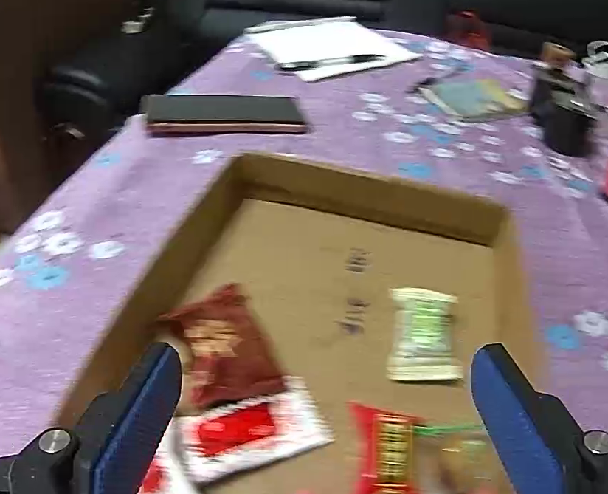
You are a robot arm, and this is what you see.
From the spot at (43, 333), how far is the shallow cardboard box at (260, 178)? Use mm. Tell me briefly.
Somewhere around 187 mm.
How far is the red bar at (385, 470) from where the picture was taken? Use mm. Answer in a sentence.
The red bar at (385, 470) sits about 179 mm away.
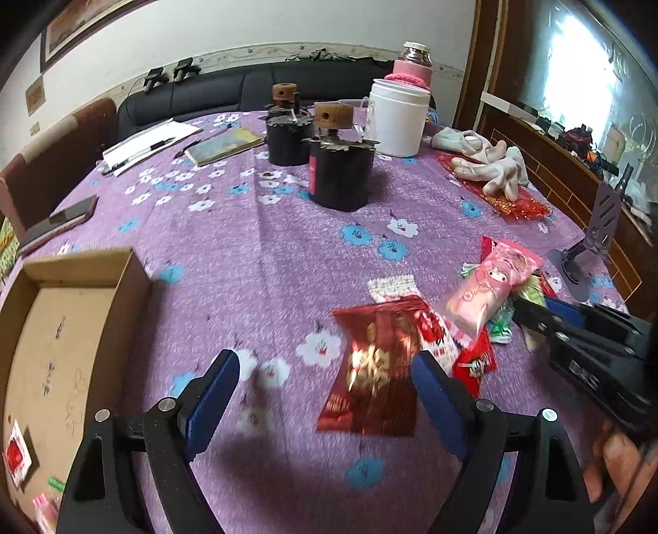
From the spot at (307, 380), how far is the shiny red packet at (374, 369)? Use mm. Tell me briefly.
Somewhere around 38 mm.
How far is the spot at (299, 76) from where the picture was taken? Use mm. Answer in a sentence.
The spot at (299, 76) sits about 952 mm away.
